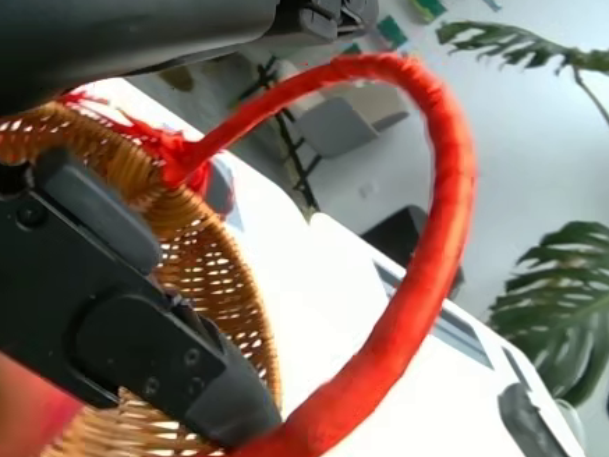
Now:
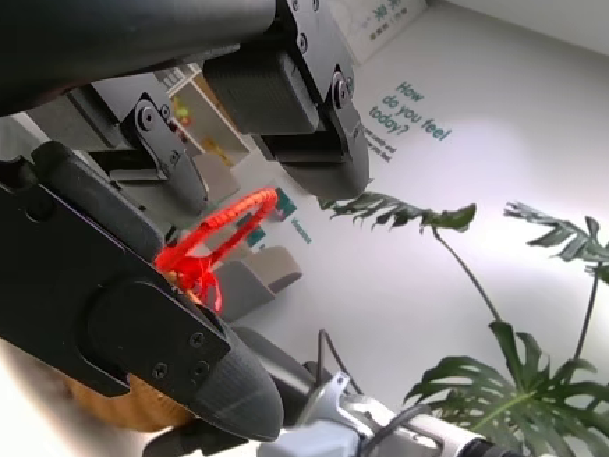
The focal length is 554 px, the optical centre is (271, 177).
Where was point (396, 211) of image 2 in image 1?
[533, 48]
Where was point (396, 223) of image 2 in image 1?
[532, 63]
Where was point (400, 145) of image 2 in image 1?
out of view
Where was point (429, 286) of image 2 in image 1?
[557, 135]
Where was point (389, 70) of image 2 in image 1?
out of view
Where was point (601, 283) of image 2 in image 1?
out of view
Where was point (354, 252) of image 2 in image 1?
[472, 93]
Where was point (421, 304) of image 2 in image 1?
[544, 154]
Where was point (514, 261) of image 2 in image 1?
out of view
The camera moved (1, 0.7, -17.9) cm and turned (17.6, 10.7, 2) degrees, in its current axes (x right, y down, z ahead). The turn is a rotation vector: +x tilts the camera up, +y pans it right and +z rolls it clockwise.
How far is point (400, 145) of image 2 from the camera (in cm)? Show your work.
Match in image 1: out of view, so can't triangulate
Depth: about 342.9 cm
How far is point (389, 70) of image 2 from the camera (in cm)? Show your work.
Match in image 1: out of view, so can't triangulate
Depth: about 389.2 cm
